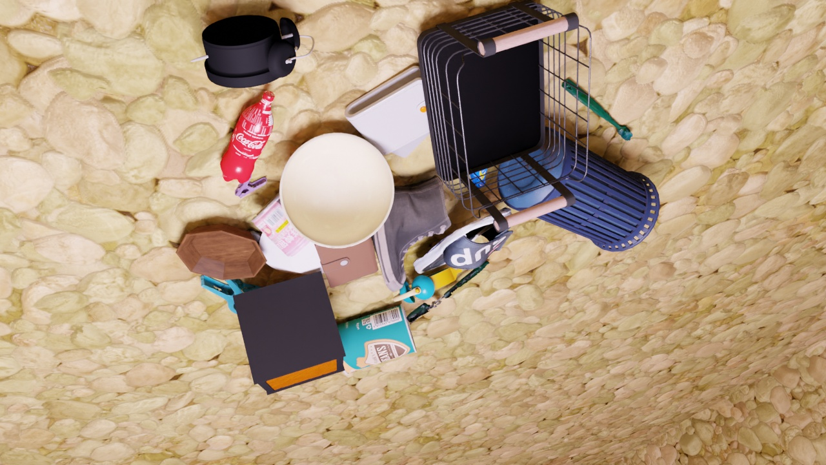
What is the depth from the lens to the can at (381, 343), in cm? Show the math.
Opposite edges: (342, 364), (413, 342)
Real span across the line of sight ≈ 14.6 cm
Apparent span = √((413 - 342)² + (364 - 342)²) = 74 px
Focal length ≈ 590 px
Depth = focal length × real span / apparent span = 590 × 14.6 / 74 = 116.4 cm
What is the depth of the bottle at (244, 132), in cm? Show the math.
Opposite edges: (269, 90), (231, 181)
Real span across the line of sight ≈ 12.3 cm
Apparent span = √((269 - 231)² + (181 - 90)²) = 99 px
Depth = focal length × real span / apparent span = 590 × 12.3 / 99 = 73.3 cm
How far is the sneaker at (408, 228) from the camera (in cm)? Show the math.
Opposite edges: (442, 182), (379, 264)
Real span across the line of sight ≈ 16.5 cm
Apparent span = √((442 - 379)² + (264 - 182)²) = 103 px
Depth = focal length × real span / apparent span = 590 × 16.5 / 103 = 94.5 cm
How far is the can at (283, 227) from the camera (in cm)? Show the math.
Opposite edges: (264, 207), (300, 249)
Real span across the line of sight ≈ 7.9 cm
Apparent span = √((300 - 264)² + (249 - 207)²) = 55 px
Depth = focal length × real span / apparent span = 590 × 7.9 / 55 = 84.7 cm
